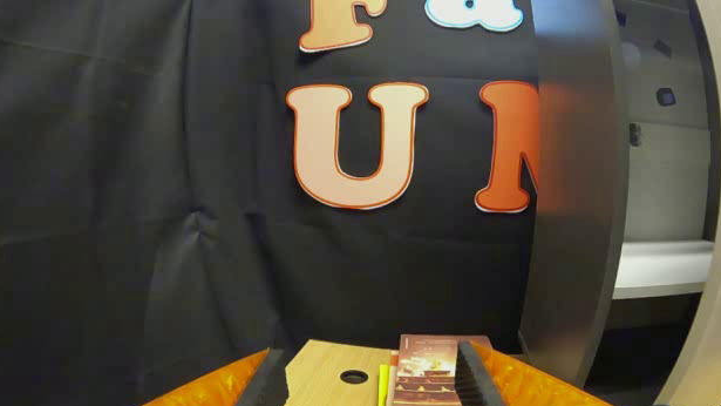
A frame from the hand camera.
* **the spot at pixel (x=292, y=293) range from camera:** 882 mm
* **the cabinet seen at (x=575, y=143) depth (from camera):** 425 mm
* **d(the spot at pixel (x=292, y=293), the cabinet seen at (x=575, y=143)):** 722 mm
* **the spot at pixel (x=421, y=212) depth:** 779 mm
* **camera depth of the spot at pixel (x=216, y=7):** 795 mm
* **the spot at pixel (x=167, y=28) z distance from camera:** 743 mm
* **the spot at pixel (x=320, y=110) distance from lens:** 802 mm
